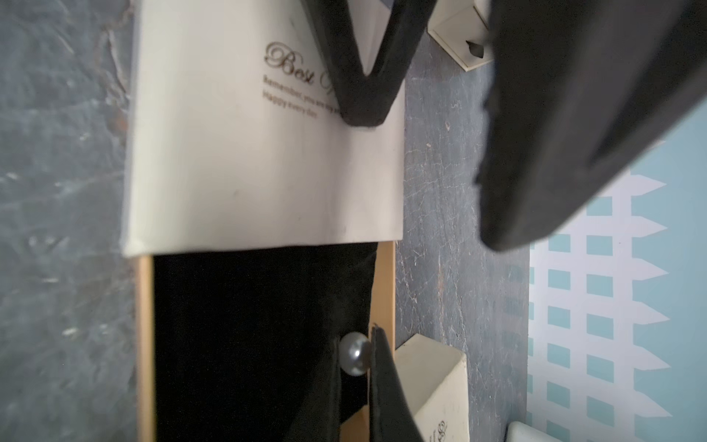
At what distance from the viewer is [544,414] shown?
0.433 metres

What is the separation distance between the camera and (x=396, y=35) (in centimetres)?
7.7

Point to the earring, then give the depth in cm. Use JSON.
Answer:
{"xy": [356, 353], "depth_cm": 9.1}

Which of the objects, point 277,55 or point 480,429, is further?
point 480,429

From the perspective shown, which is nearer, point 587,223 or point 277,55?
point 277,55

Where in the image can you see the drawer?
[249,325]

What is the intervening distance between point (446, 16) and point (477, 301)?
9.85 inches

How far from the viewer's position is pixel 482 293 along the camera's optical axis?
27.7 centimetres

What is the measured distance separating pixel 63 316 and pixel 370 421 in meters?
0.088

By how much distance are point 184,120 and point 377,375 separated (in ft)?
0.257

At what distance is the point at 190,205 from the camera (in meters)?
0.054

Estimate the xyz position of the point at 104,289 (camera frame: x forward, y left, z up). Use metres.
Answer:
(0.070, 0.069, -0.020)

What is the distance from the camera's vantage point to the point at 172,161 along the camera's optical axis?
0.052 m

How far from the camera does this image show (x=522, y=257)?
0.406m

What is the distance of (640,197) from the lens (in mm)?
381

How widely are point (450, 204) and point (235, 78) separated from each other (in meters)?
0.204

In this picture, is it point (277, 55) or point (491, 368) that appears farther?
point (491, 368)

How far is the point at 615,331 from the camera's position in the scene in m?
0.385

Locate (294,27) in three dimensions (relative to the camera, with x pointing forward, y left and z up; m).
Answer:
(0.073, 0.016, 0.052)
